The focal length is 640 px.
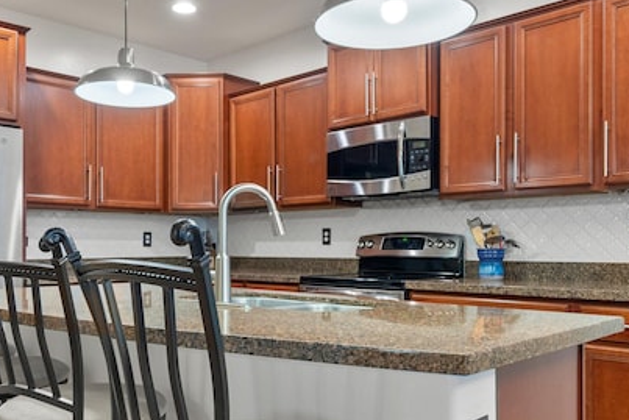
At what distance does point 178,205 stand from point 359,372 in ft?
12.0

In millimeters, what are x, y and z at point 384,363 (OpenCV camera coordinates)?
(123, 271, 1122)

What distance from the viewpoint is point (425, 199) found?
4.12 meters

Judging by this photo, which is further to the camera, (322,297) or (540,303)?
(540,303)

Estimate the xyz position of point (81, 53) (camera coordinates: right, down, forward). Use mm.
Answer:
(-1745, -1166, 4751)

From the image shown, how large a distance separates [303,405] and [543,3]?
3.02 meters

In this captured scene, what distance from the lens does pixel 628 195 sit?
332cm

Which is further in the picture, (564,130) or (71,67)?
(71,67)

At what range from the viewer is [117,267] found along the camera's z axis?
1.03 metres

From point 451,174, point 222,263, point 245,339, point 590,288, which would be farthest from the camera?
point 451,174

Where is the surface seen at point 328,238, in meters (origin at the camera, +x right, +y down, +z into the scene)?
(0.10, 0.21, 4.70)

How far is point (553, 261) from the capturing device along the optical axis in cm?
355

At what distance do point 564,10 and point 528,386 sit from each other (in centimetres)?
239

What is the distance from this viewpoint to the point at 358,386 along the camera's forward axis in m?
1.30

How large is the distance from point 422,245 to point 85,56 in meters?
2.87

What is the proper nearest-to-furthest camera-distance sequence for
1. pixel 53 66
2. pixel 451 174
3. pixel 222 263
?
pixel 222 263
pixel 451 174
pixel 53 66

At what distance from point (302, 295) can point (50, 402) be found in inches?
49.1

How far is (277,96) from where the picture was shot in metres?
4.65

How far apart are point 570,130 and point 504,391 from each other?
220 cm

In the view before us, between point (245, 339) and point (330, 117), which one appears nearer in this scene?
point (245, 339)

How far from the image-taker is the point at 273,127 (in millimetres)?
4636

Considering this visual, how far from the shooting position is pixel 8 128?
3544 mm

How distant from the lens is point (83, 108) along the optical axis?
14.4 ft
